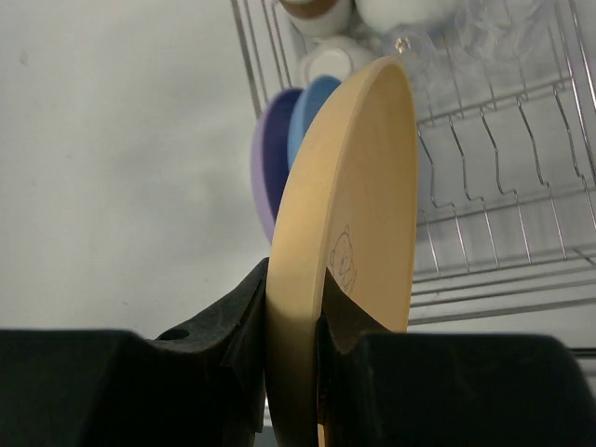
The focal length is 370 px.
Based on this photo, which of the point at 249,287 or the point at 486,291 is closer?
the point at 249,287

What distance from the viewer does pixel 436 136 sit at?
411mm

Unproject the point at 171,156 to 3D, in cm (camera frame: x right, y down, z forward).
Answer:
(-19.6, -9.5, 53.7)

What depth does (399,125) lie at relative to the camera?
0.671 feet

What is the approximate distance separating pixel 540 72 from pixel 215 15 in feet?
1.33

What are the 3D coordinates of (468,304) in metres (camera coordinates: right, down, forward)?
(0.184, 0.094, 0.411)

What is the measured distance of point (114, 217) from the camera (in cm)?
58.3

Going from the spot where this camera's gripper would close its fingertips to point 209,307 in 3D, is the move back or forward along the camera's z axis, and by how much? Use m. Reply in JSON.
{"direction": "back", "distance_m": 0.056}

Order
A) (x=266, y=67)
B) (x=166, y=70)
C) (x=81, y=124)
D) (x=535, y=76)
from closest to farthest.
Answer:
1. (x=535, y=76)
2. (x=266, y=67)
3. (x=166, y=70)
4. (x=81, y=124)

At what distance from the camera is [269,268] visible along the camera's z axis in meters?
0.10

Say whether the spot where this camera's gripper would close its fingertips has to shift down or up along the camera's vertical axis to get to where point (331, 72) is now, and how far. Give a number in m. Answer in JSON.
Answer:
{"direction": "up", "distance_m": 0.175}

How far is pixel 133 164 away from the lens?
1.843 ft

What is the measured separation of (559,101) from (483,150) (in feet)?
0.27

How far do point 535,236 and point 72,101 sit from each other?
69.8 centimetres

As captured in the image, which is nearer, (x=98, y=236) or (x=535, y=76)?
(x=535, y=76)

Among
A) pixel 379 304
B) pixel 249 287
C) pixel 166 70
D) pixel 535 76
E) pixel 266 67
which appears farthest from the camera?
pixel 166 70

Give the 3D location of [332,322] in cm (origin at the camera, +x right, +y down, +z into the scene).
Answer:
(0.6, 2.3, 8.4)

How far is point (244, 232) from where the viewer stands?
0.50 meters

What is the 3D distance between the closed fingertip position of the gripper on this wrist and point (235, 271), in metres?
0.38

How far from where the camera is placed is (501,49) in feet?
1.22

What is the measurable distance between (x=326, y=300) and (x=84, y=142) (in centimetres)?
63.6

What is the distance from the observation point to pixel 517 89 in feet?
1.25

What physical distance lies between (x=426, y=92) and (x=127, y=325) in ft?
1.83

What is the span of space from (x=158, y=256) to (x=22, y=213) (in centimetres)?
31.4

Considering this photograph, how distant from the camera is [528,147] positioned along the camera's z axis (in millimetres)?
381

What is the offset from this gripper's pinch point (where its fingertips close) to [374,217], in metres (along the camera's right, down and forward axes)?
(0.046, -0.021, 0.065)

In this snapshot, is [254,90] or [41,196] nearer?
[254,90]
